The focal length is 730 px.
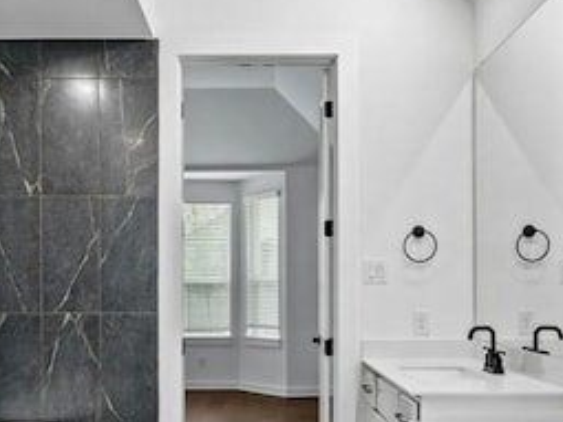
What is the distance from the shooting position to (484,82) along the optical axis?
11.9 ft

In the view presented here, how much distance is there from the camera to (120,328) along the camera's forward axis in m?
3.54

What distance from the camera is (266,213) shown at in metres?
8.07

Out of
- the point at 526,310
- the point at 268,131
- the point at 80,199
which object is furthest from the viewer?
the point at 268,131

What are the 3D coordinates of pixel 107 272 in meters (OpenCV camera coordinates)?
(-0.86, 0.31, 3.55)

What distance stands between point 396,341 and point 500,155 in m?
1.01

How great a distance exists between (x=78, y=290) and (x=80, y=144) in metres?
0.71

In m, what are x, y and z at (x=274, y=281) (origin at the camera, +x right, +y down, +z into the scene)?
(-0.08, 0.79, 7.92)

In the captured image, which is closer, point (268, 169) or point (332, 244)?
point (332, 244)

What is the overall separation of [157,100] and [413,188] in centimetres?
134

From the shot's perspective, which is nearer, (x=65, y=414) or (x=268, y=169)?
(x=65, y=414)

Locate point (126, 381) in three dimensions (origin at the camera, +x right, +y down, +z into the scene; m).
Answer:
(-0.77, 0.84, 3.51)

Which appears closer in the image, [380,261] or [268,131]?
[380,261]

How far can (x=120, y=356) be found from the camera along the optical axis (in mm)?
3522

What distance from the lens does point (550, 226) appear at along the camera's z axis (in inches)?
111

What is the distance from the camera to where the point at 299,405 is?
7.19 meters

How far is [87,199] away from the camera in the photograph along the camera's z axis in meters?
3.59

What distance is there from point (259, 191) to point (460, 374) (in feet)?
16.7

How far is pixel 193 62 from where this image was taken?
148 inches

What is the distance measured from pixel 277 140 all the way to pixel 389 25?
12.7 feet

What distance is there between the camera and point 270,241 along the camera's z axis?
8014 mm

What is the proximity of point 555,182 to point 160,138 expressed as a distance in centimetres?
184

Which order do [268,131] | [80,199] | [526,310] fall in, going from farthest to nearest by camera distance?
1. [268,131]
2. [80,199]
3. [526,310]
